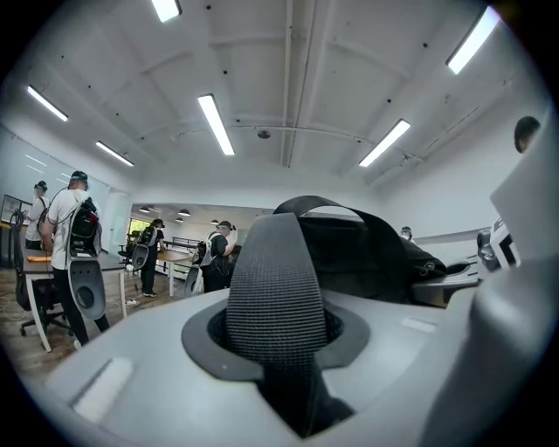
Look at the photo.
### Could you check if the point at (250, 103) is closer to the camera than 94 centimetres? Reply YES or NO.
NO

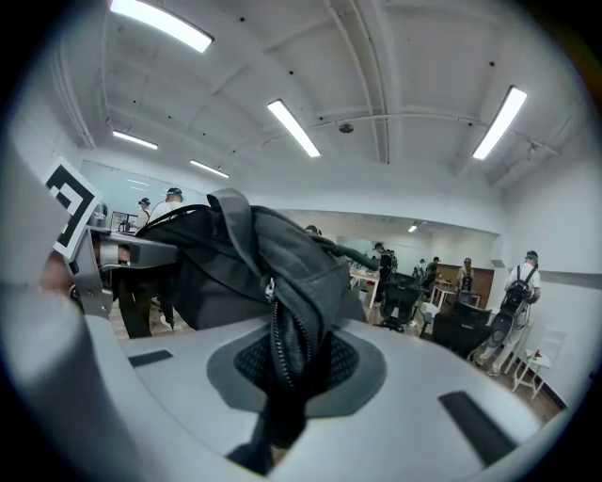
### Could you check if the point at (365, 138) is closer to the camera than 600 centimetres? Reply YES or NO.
YES

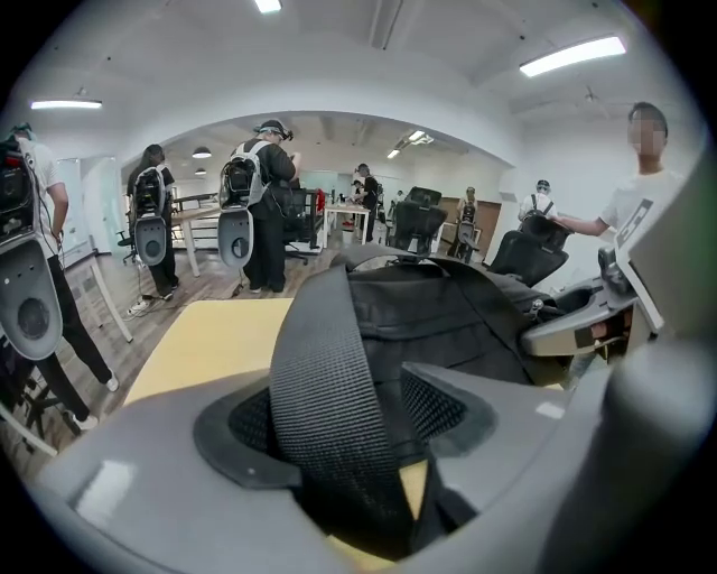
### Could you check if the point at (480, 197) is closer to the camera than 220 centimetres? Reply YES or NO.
NO

